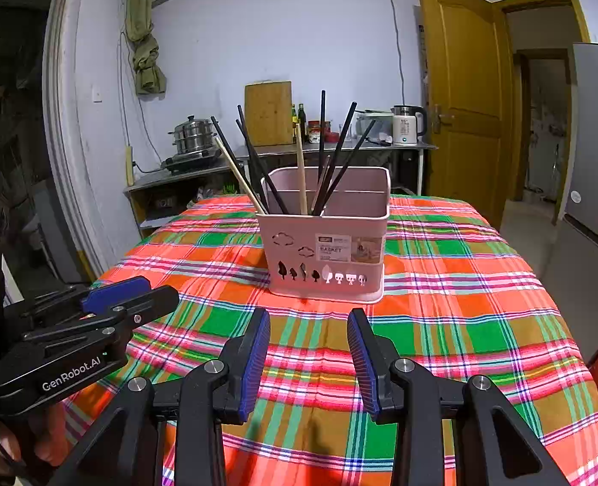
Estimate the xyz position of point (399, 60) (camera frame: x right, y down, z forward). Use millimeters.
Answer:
(709, -1326, 1462)

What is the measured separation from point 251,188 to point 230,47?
1.732 meters

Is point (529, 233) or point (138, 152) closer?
point (138, 152)

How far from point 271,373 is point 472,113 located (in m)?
1.901

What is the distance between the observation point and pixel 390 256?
381 mm

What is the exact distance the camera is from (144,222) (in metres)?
1.451

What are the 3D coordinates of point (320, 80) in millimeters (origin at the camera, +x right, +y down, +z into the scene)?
(141, -1106, 1536)

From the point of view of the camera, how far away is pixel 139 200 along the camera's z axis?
1393mm

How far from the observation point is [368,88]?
5.138ft

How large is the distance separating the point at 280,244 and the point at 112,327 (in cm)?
22.1

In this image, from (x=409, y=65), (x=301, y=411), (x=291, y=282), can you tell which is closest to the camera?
(x=301, y=411)

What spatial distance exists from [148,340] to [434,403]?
31.5 centimetres

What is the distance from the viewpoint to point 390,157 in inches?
66.74

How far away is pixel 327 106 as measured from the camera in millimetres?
1619

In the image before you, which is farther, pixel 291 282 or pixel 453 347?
pixel 291 282

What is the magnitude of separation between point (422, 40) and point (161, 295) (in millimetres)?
2215

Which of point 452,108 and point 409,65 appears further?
point 409,65

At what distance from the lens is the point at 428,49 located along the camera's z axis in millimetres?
1142

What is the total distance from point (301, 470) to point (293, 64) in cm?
192.0

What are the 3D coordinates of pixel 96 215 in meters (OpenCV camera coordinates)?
(-1.060, -0.152, 1.065)

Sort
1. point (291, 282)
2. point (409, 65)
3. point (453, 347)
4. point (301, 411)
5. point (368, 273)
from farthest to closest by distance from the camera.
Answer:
point (409, 65)
point (291, 282)
point (368, 273)
point (453, 347)
point (301, 411)

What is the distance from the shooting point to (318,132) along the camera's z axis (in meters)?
1.613

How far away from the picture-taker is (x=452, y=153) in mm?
1444
